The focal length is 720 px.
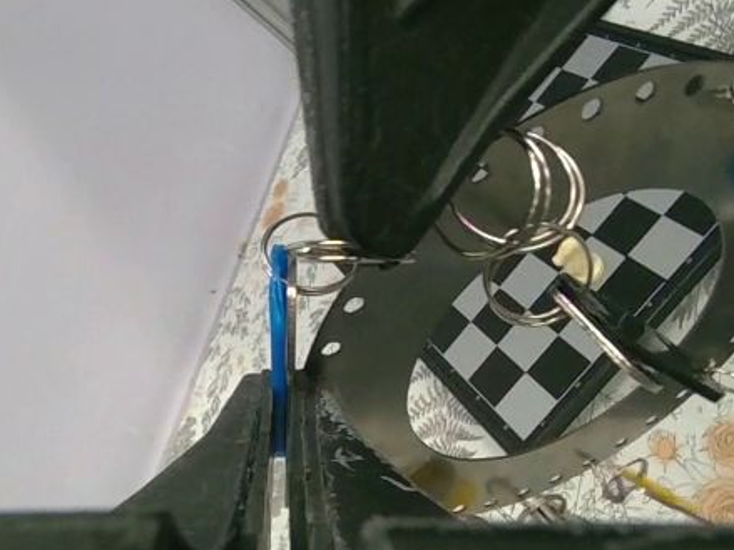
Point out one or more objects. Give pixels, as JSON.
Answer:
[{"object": "small split ring", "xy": [316, 253]}, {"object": "keyring", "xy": [646, 141]}, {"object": "blue key", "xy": [278, 333]}]

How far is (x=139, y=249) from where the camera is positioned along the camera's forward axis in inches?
33.00

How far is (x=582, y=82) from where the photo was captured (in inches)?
24.60

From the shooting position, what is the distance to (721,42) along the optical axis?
0.575 meters

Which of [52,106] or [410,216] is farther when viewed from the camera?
[52,106]

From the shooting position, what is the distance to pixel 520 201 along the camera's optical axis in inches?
6.11

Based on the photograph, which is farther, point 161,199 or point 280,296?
point 161,199

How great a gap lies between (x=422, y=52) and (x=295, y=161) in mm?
829

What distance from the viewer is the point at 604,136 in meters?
0.160

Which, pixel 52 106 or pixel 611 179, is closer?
pixel 611 179

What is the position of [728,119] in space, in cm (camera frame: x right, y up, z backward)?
(8.0, 3.5, -16.9)

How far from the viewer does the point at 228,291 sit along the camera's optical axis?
2.943 feet

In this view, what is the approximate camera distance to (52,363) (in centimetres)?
76.4

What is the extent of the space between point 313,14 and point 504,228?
0.223ft

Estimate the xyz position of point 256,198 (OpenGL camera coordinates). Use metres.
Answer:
(-0.150, 0.102, -0.960)

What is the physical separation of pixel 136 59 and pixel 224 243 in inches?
9.77

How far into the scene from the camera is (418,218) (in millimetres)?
113

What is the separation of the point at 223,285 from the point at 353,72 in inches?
32.99
